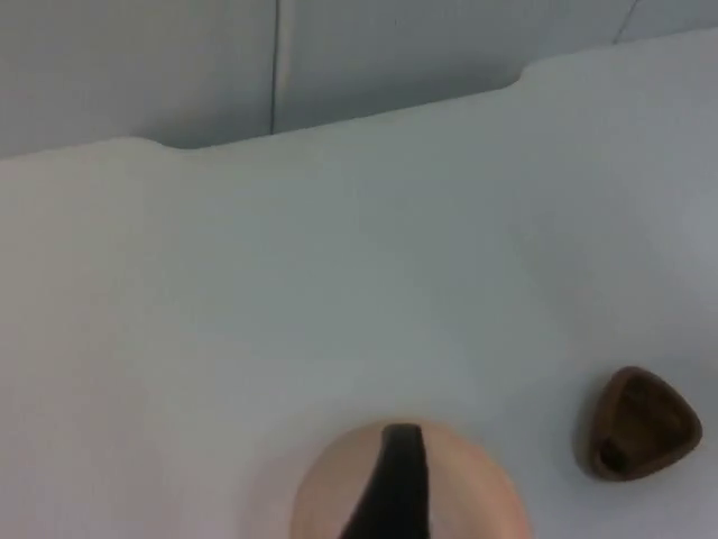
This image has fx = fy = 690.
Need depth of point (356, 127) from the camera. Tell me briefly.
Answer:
Its depth is about 65.8 centimeters.
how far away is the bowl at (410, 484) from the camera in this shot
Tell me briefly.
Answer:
The camera is 9.4 centimeters from the bowl at (410, 484).
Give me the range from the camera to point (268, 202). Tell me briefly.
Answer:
Roughly 59.5 centimeters from the viewpoint.
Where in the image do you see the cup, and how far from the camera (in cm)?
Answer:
(640, 422), 52.8 centimeters
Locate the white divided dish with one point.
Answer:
I'd need a view that shows the white divided dish, and this one doesn't.
